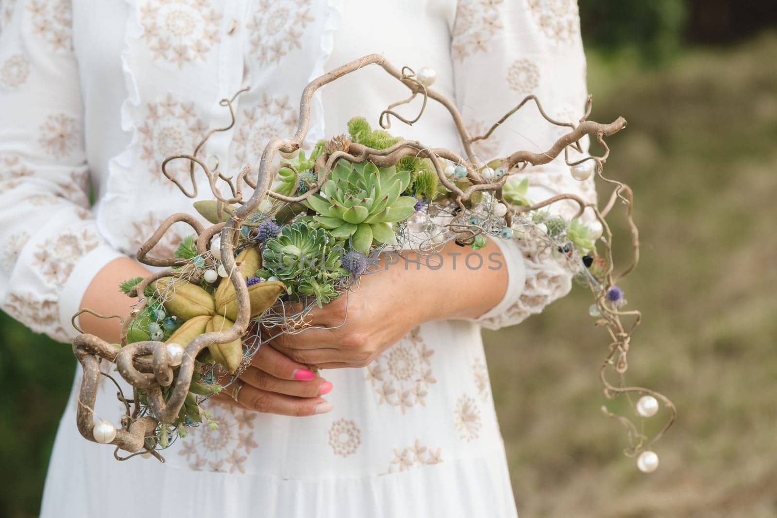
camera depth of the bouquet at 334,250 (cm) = 85.1
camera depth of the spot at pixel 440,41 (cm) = 107.4
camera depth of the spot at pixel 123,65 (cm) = 105.4
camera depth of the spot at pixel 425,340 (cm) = 108.1
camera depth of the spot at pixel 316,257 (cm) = 84.2
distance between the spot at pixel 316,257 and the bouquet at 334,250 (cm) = 1.7
